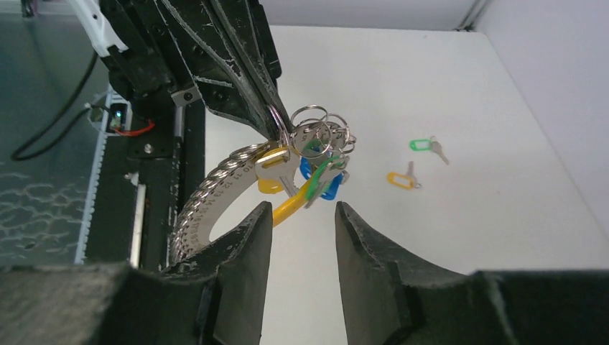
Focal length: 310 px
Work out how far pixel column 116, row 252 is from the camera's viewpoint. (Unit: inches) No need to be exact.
It's about 17 in away.
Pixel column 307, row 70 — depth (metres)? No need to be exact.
I'd say 0.65 m.
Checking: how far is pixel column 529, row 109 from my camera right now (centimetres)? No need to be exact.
69 cm or so.
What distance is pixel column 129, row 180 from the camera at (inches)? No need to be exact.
19 in or so.
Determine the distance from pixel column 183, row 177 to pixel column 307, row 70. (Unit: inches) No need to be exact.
Estimated: 13 in.
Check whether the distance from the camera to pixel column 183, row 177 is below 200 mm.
no
